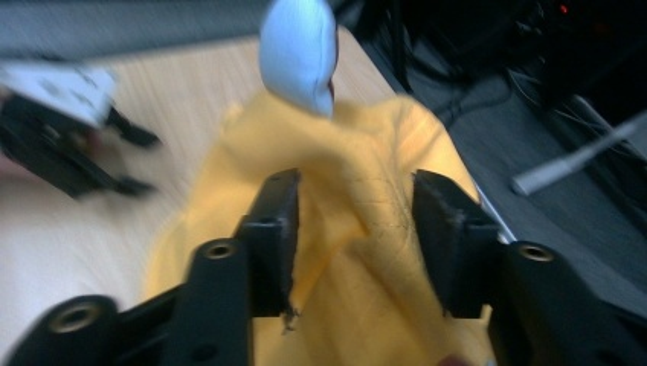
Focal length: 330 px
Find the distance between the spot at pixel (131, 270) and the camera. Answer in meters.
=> 0.327 meters
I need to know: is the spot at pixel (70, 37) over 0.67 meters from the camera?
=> yes
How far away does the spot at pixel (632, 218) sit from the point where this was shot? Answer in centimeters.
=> 141.6 centimeters
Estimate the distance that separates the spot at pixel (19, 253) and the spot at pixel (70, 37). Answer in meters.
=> 0.980 meters
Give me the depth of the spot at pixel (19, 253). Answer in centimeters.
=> 30.9 centimeters
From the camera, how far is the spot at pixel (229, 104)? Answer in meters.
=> 0.457 meters
